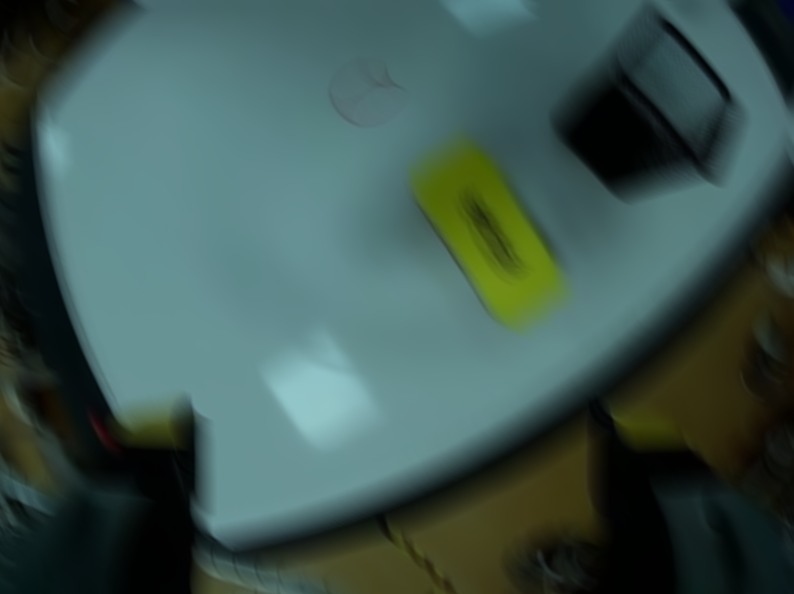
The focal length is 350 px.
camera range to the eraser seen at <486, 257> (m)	0.20
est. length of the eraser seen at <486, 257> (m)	0.11
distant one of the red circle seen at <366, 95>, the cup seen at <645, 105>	red circle
